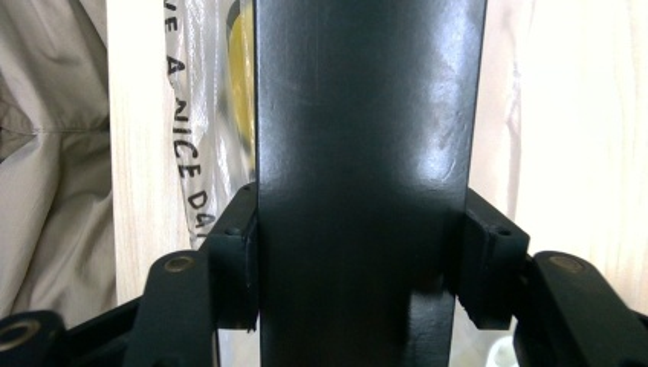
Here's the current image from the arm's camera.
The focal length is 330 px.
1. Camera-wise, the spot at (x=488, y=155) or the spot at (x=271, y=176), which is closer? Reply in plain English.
That's the spot at (x=271, y=176).
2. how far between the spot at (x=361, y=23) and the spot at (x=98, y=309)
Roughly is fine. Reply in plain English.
It comes to 27 centimetres.
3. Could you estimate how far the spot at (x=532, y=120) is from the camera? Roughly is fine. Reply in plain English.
Estimated at 24 centimetres.
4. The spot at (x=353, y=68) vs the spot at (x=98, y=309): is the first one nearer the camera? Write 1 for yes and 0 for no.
1
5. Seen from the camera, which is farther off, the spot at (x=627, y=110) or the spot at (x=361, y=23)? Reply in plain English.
The spot at (x=627, y=110), it's more distant.
